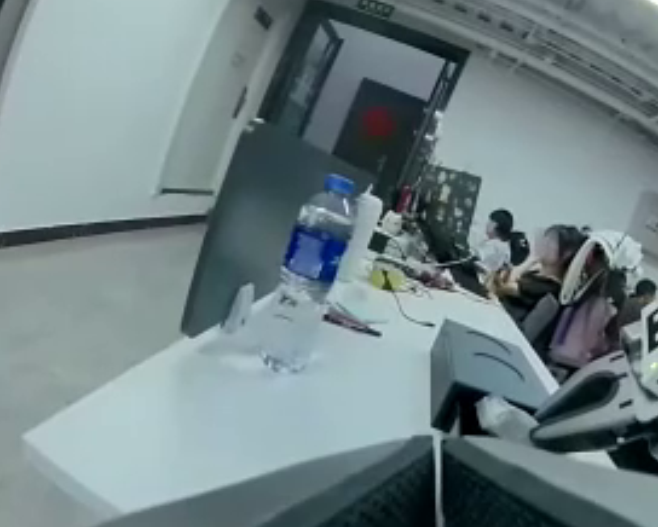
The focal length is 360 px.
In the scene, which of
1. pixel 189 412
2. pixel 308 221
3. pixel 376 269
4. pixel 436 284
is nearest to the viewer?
pixel 189 412

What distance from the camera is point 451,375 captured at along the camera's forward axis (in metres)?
0.407

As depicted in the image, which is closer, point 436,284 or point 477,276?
point 436,284

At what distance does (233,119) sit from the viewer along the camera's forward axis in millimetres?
3538

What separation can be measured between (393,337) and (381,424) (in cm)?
25.8

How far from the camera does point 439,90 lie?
3.459m

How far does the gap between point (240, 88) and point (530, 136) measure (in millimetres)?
2887

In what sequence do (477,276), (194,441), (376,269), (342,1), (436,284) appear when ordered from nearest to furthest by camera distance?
1. (194,441)
2. (376,269)
3. (436,284)
4. (477,276)
5. (342,1)

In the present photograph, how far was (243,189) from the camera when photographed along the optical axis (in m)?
0.368

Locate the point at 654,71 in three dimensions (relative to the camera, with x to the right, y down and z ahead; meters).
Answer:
(2.458, -1.599, 1.938)

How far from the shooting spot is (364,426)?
377mm

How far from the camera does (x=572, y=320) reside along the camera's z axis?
1.449 m

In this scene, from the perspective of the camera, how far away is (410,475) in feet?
0.289

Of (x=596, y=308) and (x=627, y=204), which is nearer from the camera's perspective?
(x=596, y=308)

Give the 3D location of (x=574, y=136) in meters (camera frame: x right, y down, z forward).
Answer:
(2.413, -1.337, 3.021)

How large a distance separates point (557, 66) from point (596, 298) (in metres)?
2.536

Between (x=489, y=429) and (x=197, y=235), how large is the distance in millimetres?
3486

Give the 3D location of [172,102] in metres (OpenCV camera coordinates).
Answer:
(-1.210, -1.180, 2.675)

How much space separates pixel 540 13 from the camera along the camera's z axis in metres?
2.148

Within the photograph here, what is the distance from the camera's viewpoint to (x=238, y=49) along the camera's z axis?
303.6 centimetres

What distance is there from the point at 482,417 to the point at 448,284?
92.5 cm

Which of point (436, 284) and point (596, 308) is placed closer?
point (436, 284)

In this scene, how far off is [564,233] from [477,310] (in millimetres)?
901
